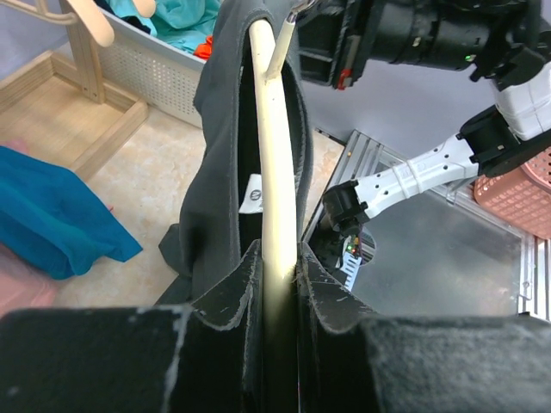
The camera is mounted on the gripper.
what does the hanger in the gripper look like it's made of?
it looks like it's made of pale wood.

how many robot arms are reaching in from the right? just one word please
one

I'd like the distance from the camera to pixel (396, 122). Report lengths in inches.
32.9

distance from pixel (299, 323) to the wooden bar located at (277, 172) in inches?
2.2

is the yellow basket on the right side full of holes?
the basket on the right does have holes, but it's pink rather than yellow.

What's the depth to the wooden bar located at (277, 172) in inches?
5.0

